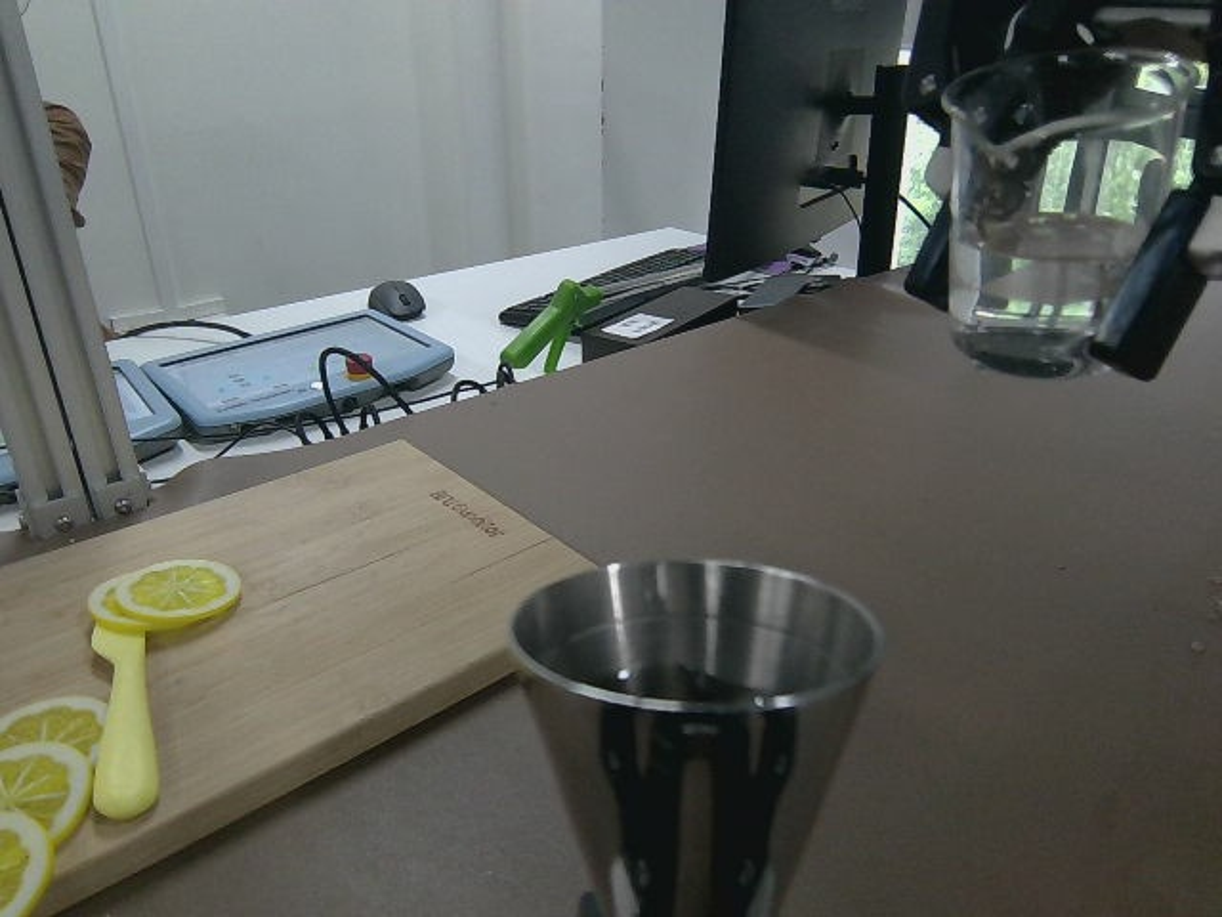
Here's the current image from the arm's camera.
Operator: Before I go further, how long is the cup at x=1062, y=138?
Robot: 3 inches
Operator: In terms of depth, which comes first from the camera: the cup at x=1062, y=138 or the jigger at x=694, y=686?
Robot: The jigger
